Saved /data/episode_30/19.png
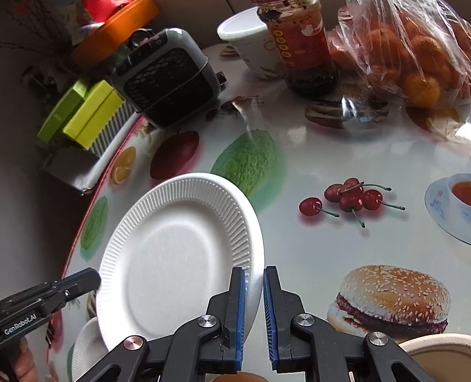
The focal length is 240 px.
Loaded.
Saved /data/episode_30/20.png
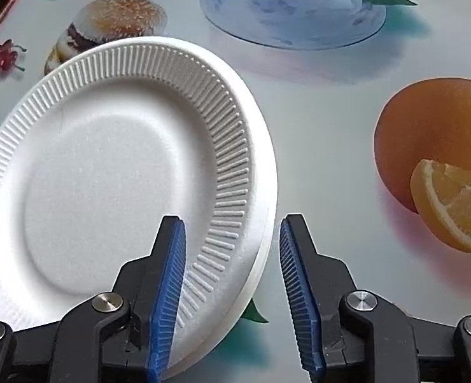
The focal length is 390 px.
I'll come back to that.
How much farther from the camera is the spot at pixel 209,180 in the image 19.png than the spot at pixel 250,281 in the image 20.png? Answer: 1.3 inches
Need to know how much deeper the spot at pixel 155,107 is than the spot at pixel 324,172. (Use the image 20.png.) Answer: 1.0 inches
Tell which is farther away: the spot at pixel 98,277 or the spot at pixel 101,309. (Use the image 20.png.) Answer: the spot at pixel 98,277
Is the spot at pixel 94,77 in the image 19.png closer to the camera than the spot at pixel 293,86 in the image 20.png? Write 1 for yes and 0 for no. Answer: 0
